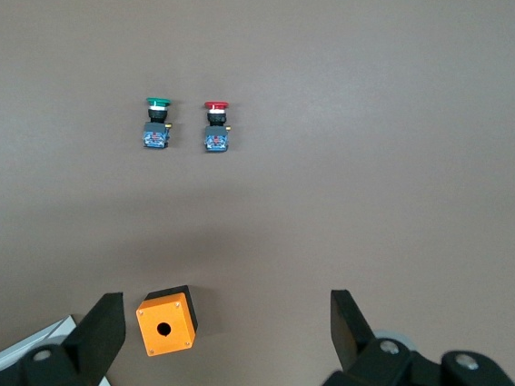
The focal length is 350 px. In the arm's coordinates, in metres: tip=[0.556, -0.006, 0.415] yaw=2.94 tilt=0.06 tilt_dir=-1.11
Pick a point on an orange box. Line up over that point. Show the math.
Orange box: at (167, 318)
Going straight down, the gripper lands at: (252, 188)
Offset right in the image ≈ -0.133 m
Offset up in the image ≈ -0.194 m
Image right, in the arm's axes = (cos(yaw), sin(yaw)) = (cos(2.94), sin(2.94)) = (-0.980, 0.200)
Image up, in the arm's axes = (-sin(yaw), cos(yaw)) = (-0.200, -0.980)
Move = offset right × image right + offset up × image up = -0.133 × (-0.980, 0.200) + (-0.194) × (-0.200, -0.980) = (0.169, 0.164) m
New position = tip + move = (0.556, -0.006) + (0.169, 0.164) = (0.725, 0.158) m
Length of the move = √(0.169² + 0.164²) = 0.235 m
Already lined up (within 0.02 m)? 0.235 ≥ 0.02, so no
